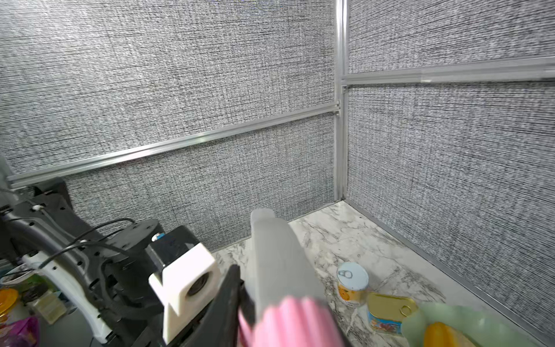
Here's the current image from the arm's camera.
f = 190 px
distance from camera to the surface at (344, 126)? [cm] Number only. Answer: 79.2
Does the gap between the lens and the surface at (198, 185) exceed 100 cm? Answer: No
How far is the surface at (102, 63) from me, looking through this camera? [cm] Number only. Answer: 50.3
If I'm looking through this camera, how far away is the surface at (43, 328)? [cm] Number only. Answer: 53.7
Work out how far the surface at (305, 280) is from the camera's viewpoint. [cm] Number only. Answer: 7.6
